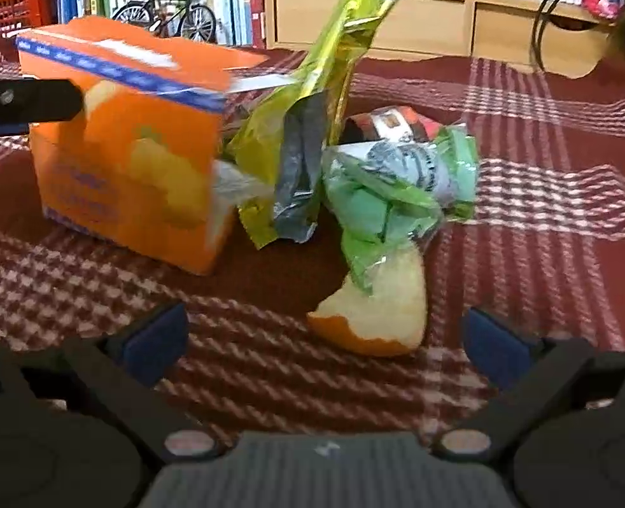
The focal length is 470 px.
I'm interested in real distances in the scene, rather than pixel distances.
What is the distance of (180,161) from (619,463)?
173 mm

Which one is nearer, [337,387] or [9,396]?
[9,396]

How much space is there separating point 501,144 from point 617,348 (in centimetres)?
18.7

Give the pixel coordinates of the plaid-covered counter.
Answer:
(622, 232)

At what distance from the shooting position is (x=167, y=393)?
0.516ft

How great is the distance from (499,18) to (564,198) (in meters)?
0.332

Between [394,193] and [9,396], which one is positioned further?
[394,193]

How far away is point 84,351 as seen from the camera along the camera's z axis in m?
0.083

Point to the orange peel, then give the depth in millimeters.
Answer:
[378, 316], 170 millimeters

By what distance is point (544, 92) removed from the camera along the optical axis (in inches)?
15.70

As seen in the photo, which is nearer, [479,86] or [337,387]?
[337,387]

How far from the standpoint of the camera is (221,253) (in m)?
0.218

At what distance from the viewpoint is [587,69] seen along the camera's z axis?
450 mm

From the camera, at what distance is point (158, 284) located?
0.665 ft

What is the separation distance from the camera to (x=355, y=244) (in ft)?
0.605

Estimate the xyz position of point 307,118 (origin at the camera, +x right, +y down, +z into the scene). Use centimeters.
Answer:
(-0.2, -5.5, 18.8)

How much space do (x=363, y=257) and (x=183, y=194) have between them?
0.252ft

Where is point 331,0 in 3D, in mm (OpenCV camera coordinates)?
(22, -302, 511)

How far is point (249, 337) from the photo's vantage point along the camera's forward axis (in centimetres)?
17.8
